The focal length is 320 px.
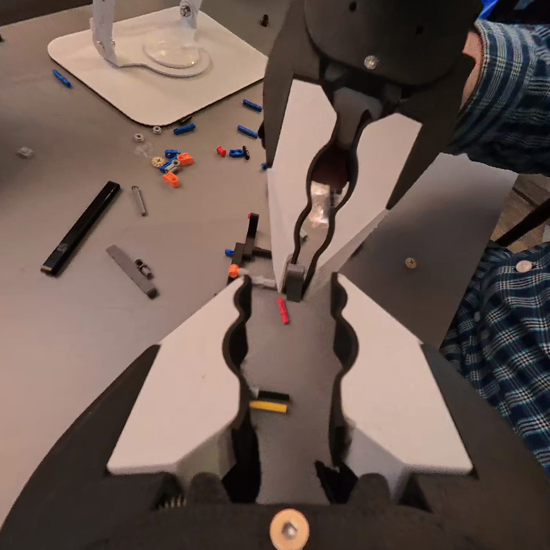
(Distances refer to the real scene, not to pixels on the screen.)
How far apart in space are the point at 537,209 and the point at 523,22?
1781 millimetres

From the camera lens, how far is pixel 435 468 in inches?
2.20

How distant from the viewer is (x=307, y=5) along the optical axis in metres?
0.153

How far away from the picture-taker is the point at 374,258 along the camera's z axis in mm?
325

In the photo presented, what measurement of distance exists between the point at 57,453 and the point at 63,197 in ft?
0.938

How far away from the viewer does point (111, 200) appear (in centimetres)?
30.1

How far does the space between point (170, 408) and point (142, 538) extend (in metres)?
0.029

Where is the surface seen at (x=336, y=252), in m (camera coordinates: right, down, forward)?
(0.032, -0.011, 0.163)

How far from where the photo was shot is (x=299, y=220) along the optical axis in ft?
0.543

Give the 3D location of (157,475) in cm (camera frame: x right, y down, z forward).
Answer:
(-2.2, 3.9, 5.8)

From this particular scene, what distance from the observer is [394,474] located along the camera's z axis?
5.7 centimetres

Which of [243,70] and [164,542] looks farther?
[243,70]

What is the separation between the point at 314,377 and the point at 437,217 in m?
0.257

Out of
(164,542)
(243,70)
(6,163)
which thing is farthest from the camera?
(243,70)

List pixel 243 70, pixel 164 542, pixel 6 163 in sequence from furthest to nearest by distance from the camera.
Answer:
pixel 243 70
pixel 6 163
pixel 164 542

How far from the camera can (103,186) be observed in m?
0.308

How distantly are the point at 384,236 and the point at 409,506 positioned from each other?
314mm

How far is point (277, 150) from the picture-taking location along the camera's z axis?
16.3cm

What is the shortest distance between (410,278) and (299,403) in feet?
0.578

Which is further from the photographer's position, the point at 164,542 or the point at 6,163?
the point at 6,163

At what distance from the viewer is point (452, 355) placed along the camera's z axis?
0.290 metres

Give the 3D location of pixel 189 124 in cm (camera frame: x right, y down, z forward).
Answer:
(-9.0, -15.7, 36.7)
